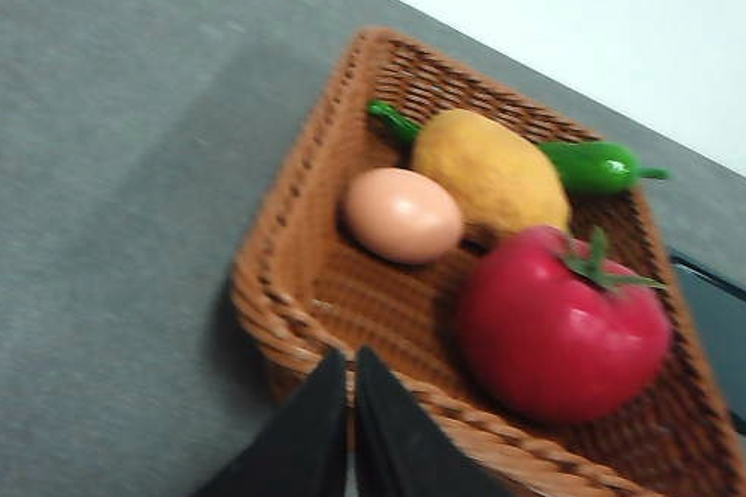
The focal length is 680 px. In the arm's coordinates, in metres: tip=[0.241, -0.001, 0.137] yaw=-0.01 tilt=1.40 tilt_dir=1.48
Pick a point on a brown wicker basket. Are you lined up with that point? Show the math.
Brown wicker basket: at (308, 278)
Going straight down, the gripper lands: below the picture
Error right in the picture ~ 0.020 m
Error up in the picture ~ 0.141 m
Picture right, in the arm's axes = (cos(yaw), sin(yaw)) = (cos(-0.01), sin(-0.01)) = (1.000, -0.010)
Picture up, in the arm's axes = (-sin(yaw), cos(yaw)) = (0.010, 1.000)
Move = error right * picture right + error up * picture up = 0.020 * (1.000, -0.010) + 0.141 * (0.010, 1.000) = (0.021, 0.141) m
New position = tip + move = (0.241, -0.001) + (0.021, 0.141) = (0.262, 0.140) m
Distance to move = sqrt(0.021**2 + 0.141**2) = 0.143 m
Lined up (within 0.02 m)? 0.143 >= 0.02, so no
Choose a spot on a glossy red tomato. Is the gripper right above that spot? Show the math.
Glossy red tomato: at (561, 327)
Going straight down, the gripper lands: below the picture
Error right in the picture ~ 0.102 m
Error up in the picture ~ 0.102 m
Picture right, in the arm's axes = (cos(yaw), sin(yaw)) = (cos(-0.01), sin(-0.01)) = (1.000, -0.010)
Picture up, in the arm's axes = (-sin(yaw), cos(yaw)) = (0.010, 1.000)
Move = error right * picture right + error up * picture up = 0.102 * (1.000, -0.010) + 0.102 * (0.010, 1.000) = (0.103, 0.101) m
New position = tip + move = (0.241, -0.001) + (0.103, 0.101) = (0.344, 0.100) m
Distance to move = sqrt(0.103**2 + 0.101**2) = 0.144 m
Lined up (within 0.02 m)? 0.144 >= 0.02, so no
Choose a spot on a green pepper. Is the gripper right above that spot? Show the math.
Green pepper: at (594, 165)
Going straight down, the gripper lands: below the picture
Error right in the picture ~ 0.167 m
Error up in the picture ~ 0.262 m
Picture right, in the arm's axes = (cos(yaw), sin(yaw)) = (cos(-0.01), sin(-0.01)) = (1.000, -0.010)
Picture up, in the arm's axes = (-sin(yaw), cos(yaw)) = (0.010, 1.000)
Move = error right * picture right + error up * picture up = 0.167 * (1.000, -0.010) + 0.262 * (0.010, 1.000) = (0.170, 0.260) m
New position = tip + move = (0.241, -0.001) + (0.170, 0.260) = (0.411, 0.259) m
Distance to move = sqrt(0.170**2 + 0.260**2) = 0.311 m
Lined up (within 0.02 m)? 0.311 >= 0.02, so no
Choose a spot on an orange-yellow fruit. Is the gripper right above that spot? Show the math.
Orange-yellow fruit: at (491, 168)
Going straight down, the gripper lands: below the picture
Error right in the picture ~ 0.094 m
Error up in the picture ~ 0.213 m
Picture right, in the arm's axes = (cos(yaw), sin(yaw)) = (cos(-0.01), sin(-0.01)) = (1.000, -0.010)
Picture up, in the arm's axes = (-sin(yaw), cos(yaw)) = (0.010, 1.000)
Move = error right * picture right + error up * picture up = 0.094 * (1.000, -0.010) + 0.213 * (0.010, 1.000) = (0.096, 0.212) m
New position = tip + move = (0.241, -0.001) + (0.096, 0.212) = (0.337, 0.211) m
Distance to move = sqrt(0.096**2 + 0.212**2) = 0.233 m
Lined up (within 0.02 m)? 0.233 >= 0.02, so no
